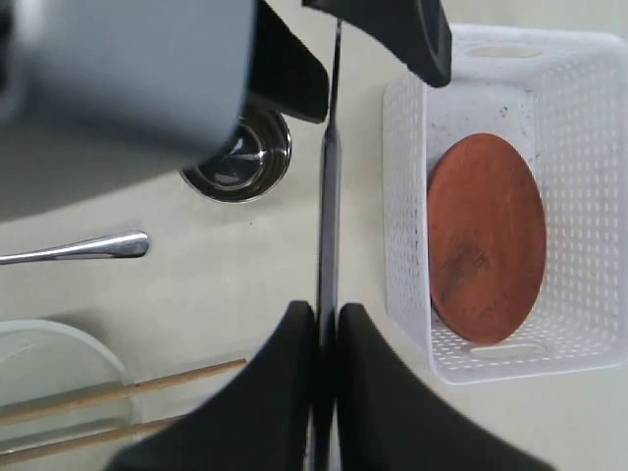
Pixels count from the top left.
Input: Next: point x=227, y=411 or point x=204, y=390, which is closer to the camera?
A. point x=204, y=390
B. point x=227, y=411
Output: B
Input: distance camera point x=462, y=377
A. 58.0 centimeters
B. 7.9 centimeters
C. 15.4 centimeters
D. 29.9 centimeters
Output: D
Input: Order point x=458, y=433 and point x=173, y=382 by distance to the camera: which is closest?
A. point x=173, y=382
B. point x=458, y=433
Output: B
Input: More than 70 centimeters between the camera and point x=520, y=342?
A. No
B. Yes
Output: A
